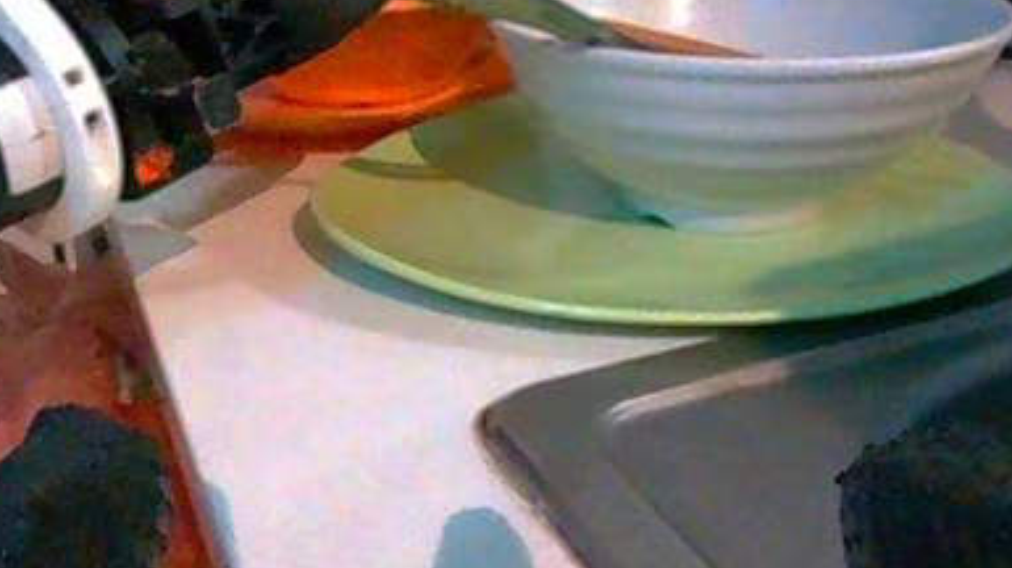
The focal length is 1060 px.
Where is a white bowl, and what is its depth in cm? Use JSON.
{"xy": [716, 143], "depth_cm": 28.6}
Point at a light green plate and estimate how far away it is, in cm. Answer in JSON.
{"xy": [463, 206], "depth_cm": 35.4}
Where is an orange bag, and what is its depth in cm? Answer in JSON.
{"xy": [61, 340], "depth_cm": 47.8}
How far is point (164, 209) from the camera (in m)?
0.402
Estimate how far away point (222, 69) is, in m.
0.287
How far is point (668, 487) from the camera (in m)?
0.226
